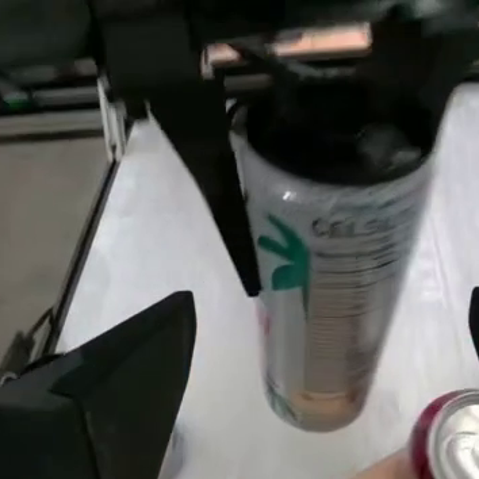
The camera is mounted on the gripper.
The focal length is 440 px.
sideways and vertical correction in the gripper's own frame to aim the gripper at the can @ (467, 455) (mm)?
Right 67 mm and down 99 mm.
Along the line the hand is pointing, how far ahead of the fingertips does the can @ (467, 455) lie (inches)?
2.0 in.
